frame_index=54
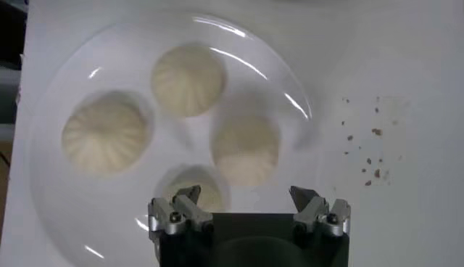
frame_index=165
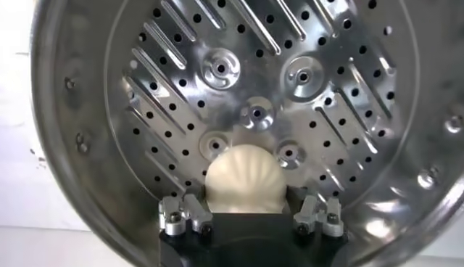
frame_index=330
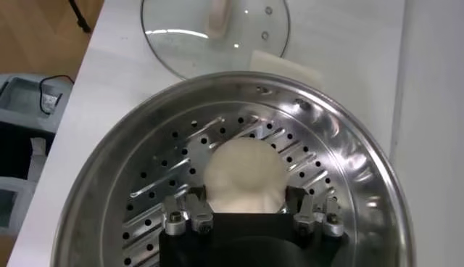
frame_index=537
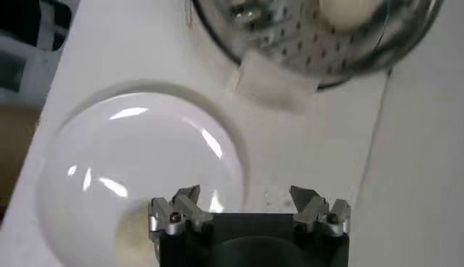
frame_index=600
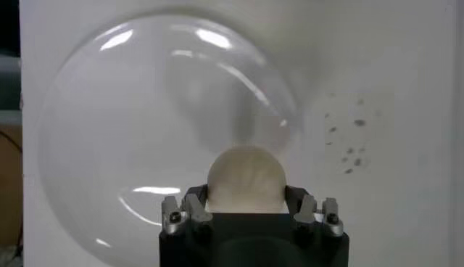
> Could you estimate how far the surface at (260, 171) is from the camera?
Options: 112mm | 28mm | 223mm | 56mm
223mm
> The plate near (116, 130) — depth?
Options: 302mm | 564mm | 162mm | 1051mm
302mm
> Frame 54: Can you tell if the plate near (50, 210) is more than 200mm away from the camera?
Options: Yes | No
Yes
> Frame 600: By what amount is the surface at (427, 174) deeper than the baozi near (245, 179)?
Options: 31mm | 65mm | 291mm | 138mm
138mm
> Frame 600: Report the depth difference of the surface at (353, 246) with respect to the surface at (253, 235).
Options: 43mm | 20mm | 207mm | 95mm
207mm
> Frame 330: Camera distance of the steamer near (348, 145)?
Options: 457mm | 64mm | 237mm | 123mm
237mm
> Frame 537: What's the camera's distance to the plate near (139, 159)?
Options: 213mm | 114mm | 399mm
399mm
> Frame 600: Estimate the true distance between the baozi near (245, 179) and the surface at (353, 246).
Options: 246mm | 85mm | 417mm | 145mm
246mm
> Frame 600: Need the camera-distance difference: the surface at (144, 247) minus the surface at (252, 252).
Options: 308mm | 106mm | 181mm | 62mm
181mm
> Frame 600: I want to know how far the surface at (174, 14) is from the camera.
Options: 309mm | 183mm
309mm
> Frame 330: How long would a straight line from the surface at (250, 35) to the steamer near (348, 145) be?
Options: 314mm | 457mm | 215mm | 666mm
314mm
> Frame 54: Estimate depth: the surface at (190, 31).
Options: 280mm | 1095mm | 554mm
280mm
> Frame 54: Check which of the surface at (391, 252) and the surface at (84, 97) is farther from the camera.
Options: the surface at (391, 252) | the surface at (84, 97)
the surface at (391, 252)
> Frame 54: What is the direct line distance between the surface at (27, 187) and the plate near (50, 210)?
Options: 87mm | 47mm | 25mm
47mm
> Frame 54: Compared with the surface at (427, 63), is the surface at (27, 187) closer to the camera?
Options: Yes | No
Yes
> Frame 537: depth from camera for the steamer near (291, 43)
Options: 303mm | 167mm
303mm
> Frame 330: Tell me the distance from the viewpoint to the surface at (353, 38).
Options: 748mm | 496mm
496mm
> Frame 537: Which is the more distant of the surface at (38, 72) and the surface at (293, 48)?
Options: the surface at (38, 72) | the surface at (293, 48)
the surface at (38, 72)
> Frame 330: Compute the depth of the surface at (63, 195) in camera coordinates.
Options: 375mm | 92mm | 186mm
375mm
